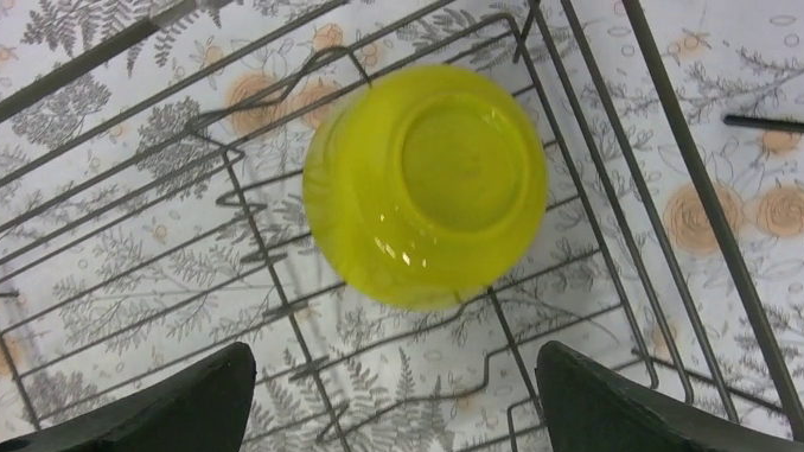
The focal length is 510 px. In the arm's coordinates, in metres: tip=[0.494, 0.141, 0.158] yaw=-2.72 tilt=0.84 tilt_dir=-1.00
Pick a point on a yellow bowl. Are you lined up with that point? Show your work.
Yellow bowl: pixel (423, 183)
Spot straight below the gripper: (441, 309)
Offset right in the picture ≈ 0.002 m
Offset up in the picture ≈ 0.056 m
Picture right, in the arm's axes = (cos(yaw), sin(yaw)) = (cos(-2.72), sin(-2.72)) = (-0.912, -0.409)
Picture up, in the arm's axes = (-sin(yaw), cos(yaw)) = (0.409, -0.912)
Move = offset right × picture right + offset up × picture up = 0.002 × (-0.912, -0.409) + 0.056 × (0.409, -0.912) = (0.021, -0.052) m
New position = tip + move = (0.494, 0.141) + (0.021, -0.052) = (0.515, 0.089) m
Length of the move = √(0.021² + (-0.052)²) = 0.056 m
Lined up (within 0.02 m)? 0.056 ≥ 0.02, so no
